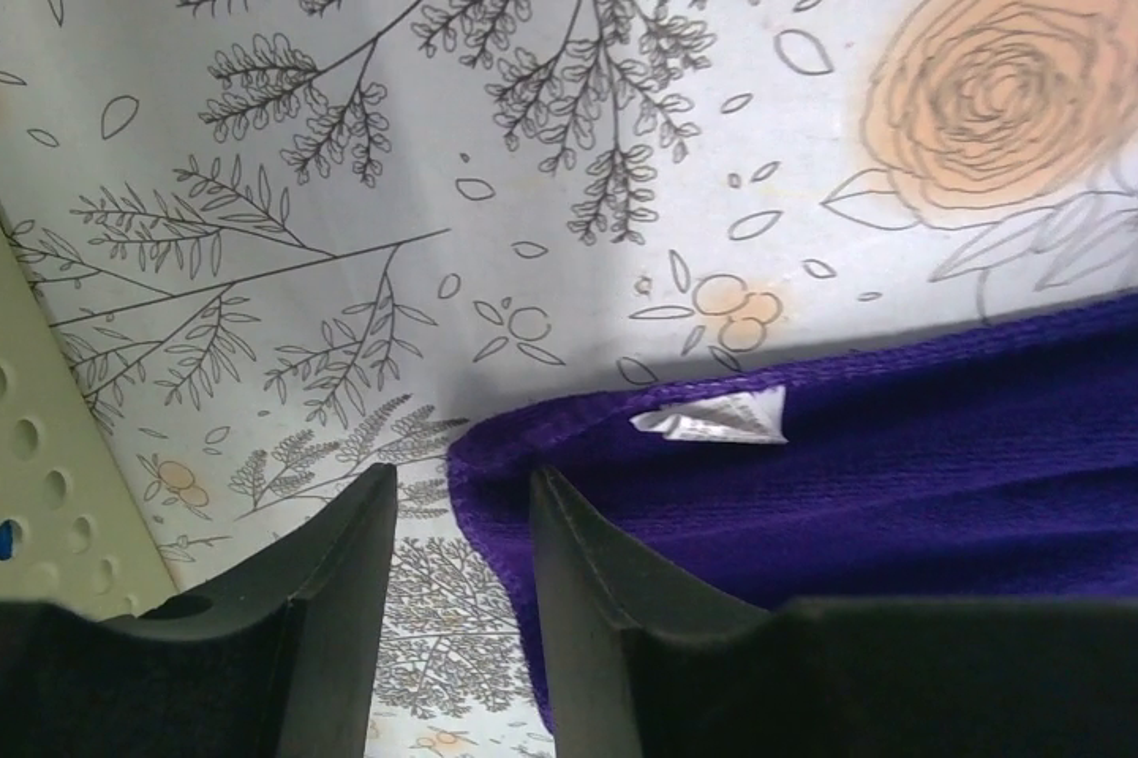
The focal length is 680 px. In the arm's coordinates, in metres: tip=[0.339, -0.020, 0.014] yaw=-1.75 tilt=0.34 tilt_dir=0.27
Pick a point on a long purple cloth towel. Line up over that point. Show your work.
Long purple cloth towel: pixel (947, 485)
Spot straight below the gripper: (467, 455)
Error right in the image ≈ 0.096 m
Error up in the image ≈ 0.010 m (as if seen from straight overhead; perspective puts the point's pixel below the landing spot)
Image right, in the arm's axes = (cos(yaw), sin(yaw)) = (cos(-1.75), sin(-1.75)) = (-0.178, -0.984)
Image up, in the arm's axes = (-sin(yaw), cos(yaw)) = (0.984, -0.178)
Move = error right × image right + error up × image up = 0.096 × (-0.178, -0.984) + 0.010 × (0.984, -0.178) = (-0.007, -0.096) m
Target = tip + move = (0.339, -0.020) + (-0.007, -0.096) = (0.332, -0.116) m
Length of the move = √((-0.007)² + (-0.096)²) = 0.096 m
Already lined up (within 0.02 m)? 0.096 ≥ 0.02, so no
